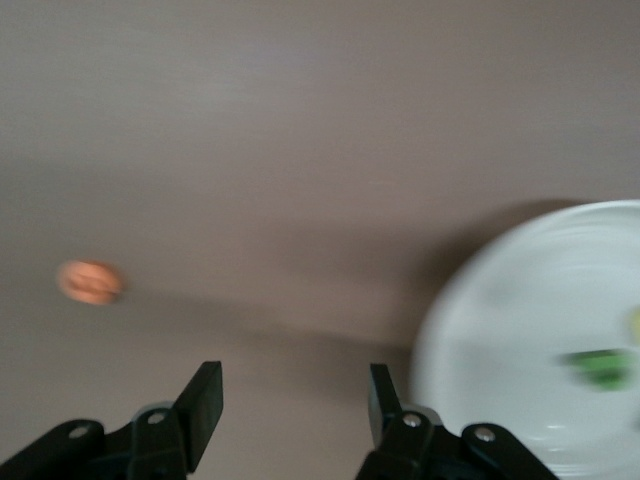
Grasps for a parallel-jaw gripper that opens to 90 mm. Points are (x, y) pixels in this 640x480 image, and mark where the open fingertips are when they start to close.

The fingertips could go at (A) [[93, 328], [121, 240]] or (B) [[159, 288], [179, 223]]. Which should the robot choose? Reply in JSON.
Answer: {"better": "A", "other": "misses"}

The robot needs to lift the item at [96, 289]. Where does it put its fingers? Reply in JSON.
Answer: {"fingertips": [[72, 232], [120, 328]]}

